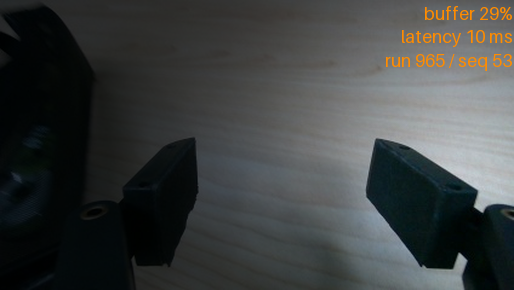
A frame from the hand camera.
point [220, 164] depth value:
6.2 in
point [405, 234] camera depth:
3.2 in
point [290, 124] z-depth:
6.6 in
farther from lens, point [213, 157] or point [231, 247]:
Point [213, 157]
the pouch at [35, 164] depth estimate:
4.9 in
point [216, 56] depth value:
8.5 in
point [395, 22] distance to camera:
8.5 in
